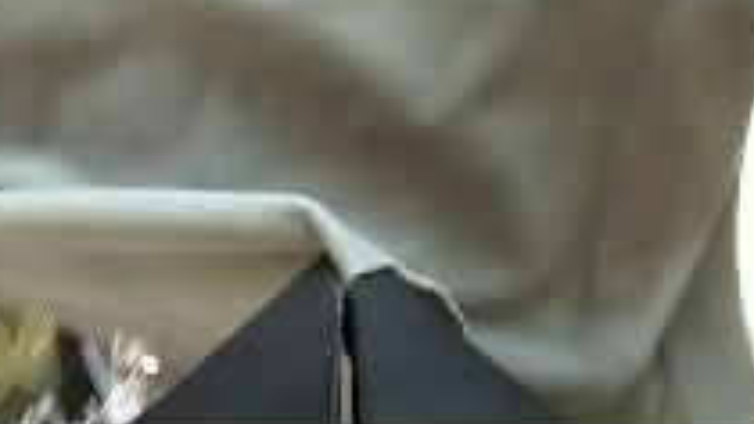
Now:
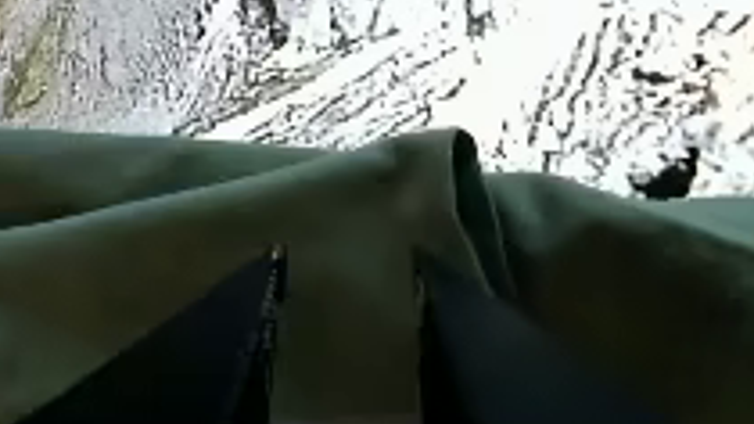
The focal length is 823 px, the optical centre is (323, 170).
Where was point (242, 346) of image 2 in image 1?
on the gripper
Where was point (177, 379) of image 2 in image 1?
on the gripper
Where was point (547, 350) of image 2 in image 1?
on the gripper
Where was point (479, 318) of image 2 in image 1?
on the gripper
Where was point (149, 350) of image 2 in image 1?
on the gripper
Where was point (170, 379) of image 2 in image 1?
on the gripper
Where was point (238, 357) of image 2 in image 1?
on the gripper
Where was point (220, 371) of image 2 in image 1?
on the gripper
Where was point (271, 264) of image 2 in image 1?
on the gripper
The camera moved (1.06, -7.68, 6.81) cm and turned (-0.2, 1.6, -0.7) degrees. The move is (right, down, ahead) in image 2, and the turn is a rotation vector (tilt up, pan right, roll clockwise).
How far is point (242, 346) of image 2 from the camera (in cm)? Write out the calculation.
Same point in image 1: it moves with the camera, so can't triangulate
Estimated depth: about 12.2 cm
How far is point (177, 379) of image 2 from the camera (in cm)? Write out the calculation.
Same point in image 1: it moves with the camera, so can't triangulate
Estimated depth: about 10.5 cm
